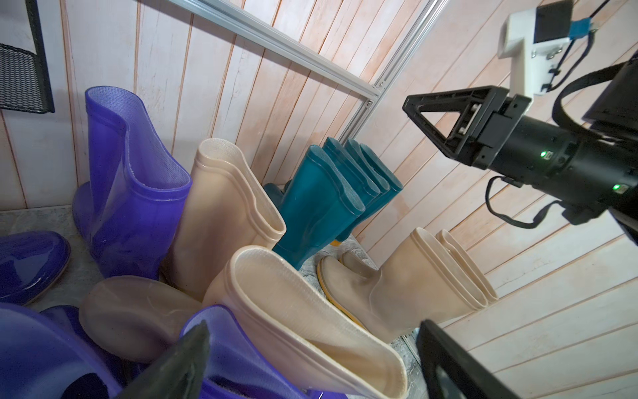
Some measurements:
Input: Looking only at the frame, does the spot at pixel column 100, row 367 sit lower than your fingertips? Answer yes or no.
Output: yes
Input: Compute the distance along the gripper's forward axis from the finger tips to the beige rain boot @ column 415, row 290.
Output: 252 millimeters
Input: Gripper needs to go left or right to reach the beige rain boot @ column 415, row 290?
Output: right
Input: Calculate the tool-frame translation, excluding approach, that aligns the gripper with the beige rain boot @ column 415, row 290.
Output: right by 198 millimeters, down by 245 millimeters
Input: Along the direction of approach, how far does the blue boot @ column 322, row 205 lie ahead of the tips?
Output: 332 millimeters
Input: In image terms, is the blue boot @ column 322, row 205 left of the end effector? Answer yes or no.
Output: no
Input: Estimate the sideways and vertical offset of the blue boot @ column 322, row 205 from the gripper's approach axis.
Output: right by 18 millimeters, down by 115 millimeters
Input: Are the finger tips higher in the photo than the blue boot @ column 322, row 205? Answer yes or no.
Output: no
